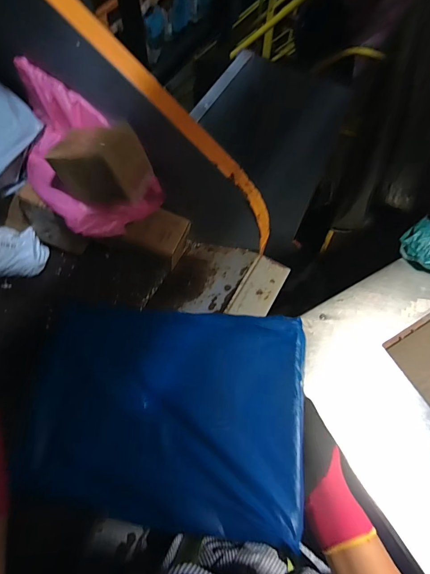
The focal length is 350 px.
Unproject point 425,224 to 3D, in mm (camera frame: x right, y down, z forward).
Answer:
(390, -115, 644)

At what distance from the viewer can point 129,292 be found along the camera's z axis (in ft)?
2.442

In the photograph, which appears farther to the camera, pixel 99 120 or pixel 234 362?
pixel 99 120

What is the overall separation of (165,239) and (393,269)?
0.434 meters

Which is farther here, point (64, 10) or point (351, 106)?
point (351, 106)

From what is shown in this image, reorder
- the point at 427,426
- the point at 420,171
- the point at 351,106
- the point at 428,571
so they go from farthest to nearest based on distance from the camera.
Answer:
the point at 351,106
the point at 420,171
the point at 427,426
the point at 428,571

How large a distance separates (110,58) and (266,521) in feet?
1.990

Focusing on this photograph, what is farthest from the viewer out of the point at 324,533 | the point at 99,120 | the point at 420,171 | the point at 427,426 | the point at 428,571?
the point at 420,171

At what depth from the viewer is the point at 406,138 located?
1274 millimetres

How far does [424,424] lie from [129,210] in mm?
589

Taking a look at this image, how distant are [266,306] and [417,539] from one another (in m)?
0.384

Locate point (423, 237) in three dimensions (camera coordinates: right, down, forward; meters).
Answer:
(0.379, -0.090, 0.633)

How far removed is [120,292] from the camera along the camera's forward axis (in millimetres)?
741

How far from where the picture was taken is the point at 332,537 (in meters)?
0.385

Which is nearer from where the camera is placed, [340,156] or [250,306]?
[250,306]

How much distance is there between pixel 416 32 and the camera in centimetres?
111.1

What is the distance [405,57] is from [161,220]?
107.0 centimetres

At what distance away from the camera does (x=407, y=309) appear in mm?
602

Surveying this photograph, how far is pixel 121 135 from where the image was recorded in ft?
1.692

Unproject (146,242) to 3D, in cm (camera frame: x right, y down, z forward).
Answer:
(-13.9, -8.9, 70.0)

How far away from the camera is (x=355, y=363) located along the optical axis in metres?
0.563

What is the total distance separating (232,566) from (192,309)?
1.261 ft
